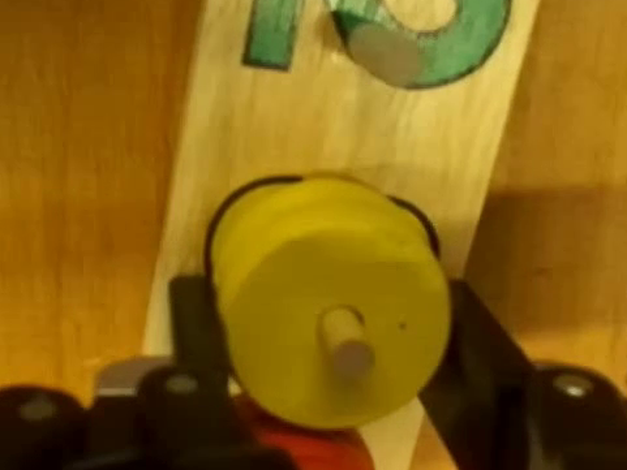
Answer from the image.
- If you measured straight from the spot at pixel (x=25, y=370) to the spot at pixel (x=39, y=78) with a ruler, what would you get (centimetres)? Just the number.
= 5.7
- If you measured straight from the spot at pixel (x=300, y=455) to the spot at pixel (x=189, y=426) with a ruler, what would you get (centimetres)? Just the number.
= 4.5
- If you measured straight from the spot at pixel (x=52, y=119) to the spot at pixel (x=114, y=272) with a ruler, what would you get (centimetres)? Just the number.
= 3.1
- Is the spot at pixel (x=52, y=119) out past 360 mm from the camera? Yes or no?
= no
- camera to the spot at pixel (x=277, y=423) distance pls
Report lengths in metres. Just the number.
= 0.160
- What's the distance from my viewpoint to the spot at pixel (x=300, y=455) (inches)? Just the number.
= 6.2
